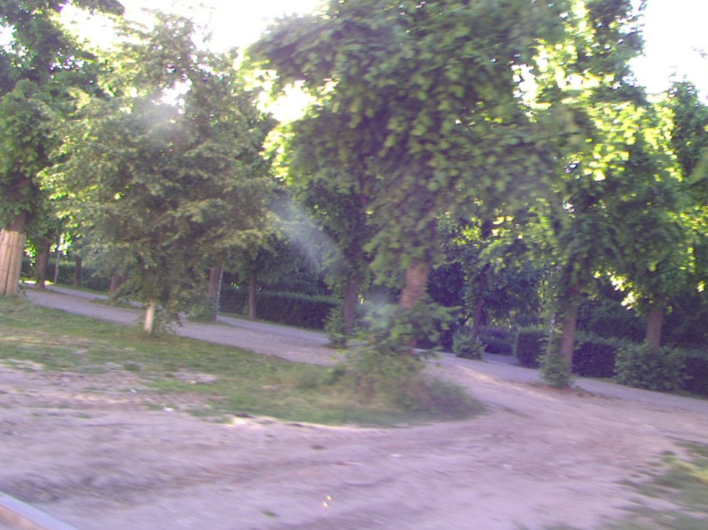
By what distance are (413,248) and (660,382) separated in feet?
45.8

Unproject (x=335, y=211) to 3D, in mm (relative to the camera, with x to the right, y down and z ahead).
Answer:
(-462, -1450, 19863)

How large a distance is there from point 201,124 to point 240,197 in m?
1.99

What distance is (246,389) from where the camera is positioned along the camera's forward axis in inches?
388

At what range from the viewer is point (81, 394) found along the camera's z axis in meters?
8.12

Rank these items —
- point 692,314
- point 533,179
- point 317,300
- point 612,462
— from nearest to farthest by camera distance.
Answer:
point 612,462
point 533,179
point 692,314
point 317,300

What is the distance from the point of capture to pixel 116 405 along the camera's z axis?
7720 millimetres

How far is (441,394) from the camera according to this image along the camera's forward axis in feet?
33.9

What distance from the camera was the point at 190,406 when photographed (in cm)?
816

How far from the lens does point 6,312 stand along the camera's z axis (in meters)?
18.0

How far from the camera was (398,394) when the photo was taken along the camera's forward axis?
969cm

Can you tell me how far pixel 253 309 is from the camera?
1403 inches

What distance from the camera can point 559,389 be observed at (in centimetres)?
1577

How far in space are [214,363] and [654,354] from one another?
15.0m

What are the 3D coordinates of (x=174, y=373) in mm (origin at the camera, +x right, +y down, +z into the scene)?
(-2772, 1654, 11126)

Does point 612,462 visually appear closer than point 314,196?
Yes

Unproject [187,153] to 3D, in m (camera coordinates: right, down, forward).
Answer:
(-3.24, -2.12, 14.52)

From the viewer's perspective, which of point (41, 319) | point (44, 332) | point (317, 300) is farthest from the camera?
point (317, 300)

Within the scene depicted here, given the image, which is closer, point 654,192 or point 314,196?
point 654,192

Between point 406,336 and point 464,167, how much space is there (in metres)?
2.67

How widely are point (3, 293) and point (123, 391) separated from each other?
43.9 feet

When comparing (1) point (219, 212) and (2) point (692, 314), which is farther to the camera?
(2) point (692, 314)

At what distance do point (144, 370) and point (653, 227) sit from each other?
35.6 ft
